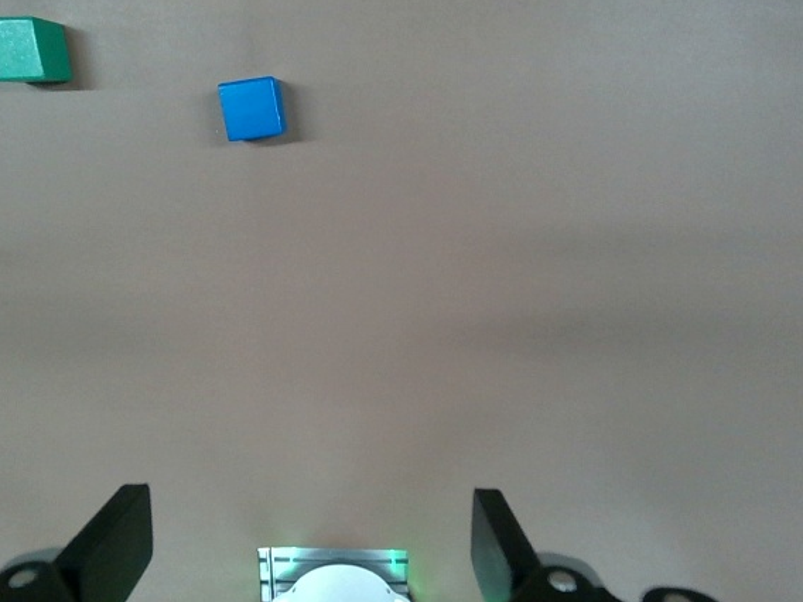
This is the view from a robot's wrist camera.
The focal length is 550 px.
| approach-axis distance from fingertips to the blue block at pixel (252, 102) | 34 cm |
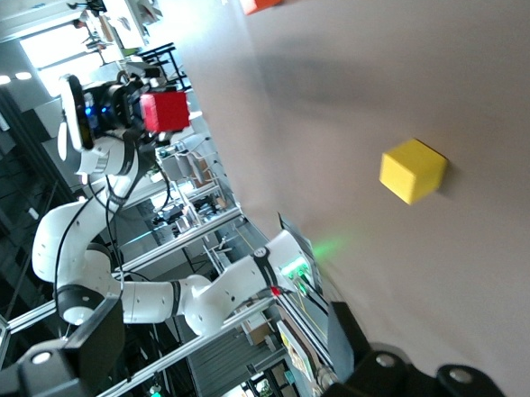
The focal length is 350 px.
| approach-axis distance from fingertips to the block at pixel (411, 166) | 23 cm |
